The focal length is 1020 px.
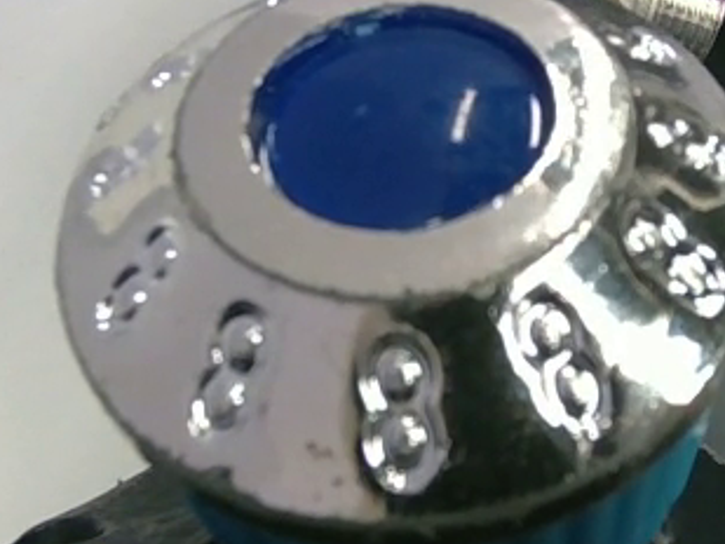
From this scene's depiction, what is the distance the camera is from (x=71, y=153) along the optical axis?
0.543 meters

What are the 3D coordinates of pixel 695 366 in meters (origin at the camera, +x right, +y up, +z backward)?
(0.019, -0.005, -0.056)

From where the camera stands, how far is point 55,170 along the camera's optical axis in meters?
0.535

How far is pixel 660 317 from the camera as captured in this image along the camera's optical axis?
0.184ft

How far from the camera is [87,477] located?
0.484 m

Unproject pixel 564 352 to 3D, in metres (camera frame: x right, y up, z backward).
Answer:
(0.011, -0.004, -0.055)

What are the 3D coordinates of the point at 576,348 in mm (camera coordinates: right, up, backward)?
(12, -4, -56)

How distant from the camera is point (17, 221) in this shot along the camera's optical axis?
0.515 m

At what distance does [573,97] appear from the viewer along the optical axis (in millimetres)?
56

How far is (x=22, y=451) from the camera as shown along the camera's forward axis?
0.475m

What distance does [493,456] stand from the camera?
5.4 centimetres

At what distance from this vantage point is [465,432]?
55mm
